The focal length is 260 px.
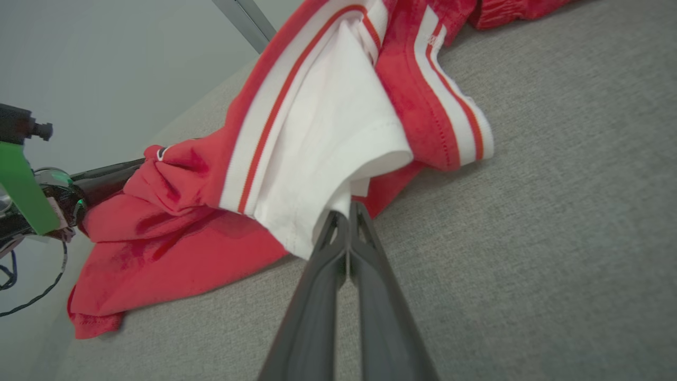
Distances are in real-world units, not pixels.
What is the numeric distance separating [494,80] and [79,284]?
341mm

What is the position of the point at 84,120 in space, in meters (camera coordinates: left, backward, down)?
(0.677, -0.667, -0.185)

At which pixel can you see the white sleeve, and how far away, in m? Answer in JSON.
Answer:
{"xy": [327, 158], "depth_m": 0.097}

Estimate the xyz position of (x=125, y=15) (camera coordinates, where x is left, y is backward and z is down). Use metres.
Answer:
(0.443, -0.518, -0.365)

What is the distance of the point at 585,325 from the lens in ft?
0.280

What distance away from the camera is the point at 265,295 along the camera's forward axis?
0.500ft

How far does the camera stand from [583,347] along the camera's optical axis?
84 millimetres

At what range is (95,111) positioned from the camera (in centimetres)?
65.6

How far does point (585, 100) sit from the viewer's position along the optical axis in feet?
0.364

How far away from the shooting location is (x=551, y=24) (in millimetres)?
134

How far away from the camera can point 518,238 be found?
10.4 cm

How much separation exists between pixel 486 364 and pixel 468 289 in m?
0.027

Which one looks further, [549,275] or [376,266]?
[549,275]

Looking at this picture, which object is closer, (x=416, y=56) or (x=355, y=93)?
(x=355, y=93)

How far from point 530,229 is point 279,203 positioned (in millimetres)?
105

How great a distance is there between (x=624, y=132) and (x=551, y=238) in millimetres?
54

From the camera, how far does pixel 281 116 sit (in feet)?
0.411

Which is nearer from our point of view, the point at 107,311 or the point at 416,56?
the point at 416,56

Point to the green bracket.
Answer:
(21,184)
